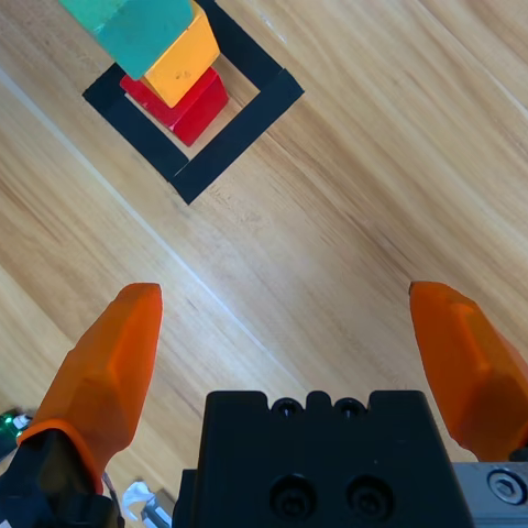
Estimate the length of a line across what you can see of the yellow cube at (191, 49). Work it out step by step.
True size ≈ 4.2 cm
Edges: (160, 97), (209, 24)
Size in the image = √((209 - 160)² + (97 - 24)²) = 88 px
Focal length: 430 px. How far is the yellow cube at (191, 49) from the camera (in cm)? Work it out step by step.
Depth = focal length · true size / size in the image = 430 · 4.2 / 88 = 20.5 cm
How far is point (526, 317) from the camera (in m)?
0.27
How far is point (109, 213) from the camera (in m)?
0.28
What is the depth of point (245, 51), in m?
0.27
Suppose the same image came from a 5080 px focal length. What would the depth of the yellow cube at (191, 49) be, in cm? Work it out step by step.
Depth = focal length · true size / size in the image = 5080 · 4.2 / 88 = 242.5 cm
